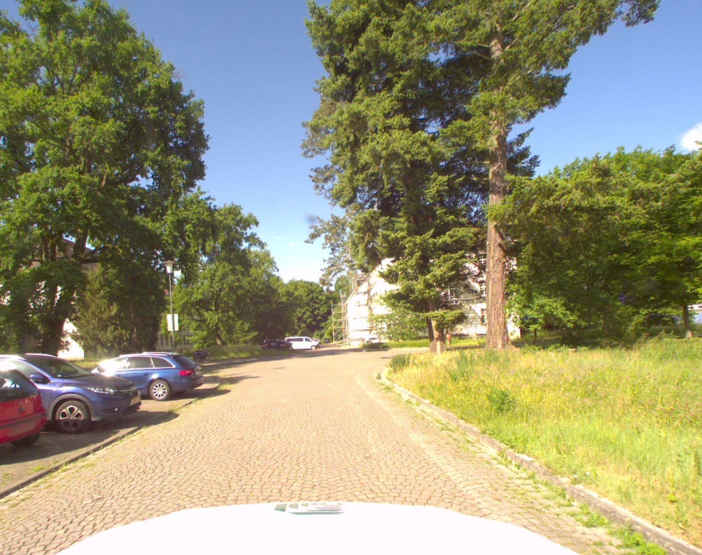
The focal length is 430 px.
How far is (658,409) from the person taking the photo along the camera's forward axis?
20.3 feet

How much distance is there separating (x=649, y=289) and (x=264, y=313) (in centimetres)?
6040

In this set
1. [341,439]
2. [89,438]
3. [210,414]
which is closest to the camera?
[341,439]

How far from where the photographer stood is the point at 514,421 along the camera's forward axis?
6.33m

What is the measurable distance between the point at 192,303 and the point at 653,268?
52.3 metres

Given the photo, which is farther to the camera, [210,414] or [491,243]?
[491,243]

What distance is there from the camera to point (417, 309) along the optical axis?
73.0ft

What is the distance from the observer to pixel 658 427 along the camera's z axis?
16.7ft

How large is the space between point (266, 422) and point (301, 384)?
689 cm

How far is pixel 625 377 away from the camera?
28.8ft

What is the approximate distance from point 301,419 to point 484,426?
3.38 m

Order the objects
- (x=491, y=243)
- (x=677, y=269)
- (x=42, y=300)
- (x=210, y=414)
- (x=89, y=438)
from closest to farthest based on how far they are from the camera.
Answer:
(x=89, y=438)
(x=210, y=414)
(x=491, y=243)
(x=42, y=300)
(x=677, y=269)

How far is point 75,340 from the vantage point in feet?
141

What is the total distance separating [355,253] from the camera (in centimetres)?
2310

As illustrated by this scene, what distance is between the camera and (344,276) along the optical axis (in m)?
23.3

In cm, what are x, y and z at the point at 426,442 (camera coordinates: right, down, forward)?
(109, 240, 620)

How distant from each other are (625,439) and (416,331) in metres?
44.3

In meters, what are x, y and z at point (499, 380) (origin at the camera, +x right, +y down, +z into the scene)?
(3.09, 2.17, 9.23)

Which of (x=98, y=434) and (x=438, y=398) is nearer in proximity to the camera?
(x=98, y=434)

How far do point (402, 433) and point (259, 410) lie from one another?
392 cm

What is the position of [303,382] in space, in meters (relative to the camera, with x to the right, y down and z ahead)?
(-1.81, 3.85, 15.53)

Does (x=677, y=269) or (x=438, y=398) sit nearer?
(x=438, y=398)

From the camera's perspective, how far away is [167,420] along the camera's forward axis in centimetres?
929
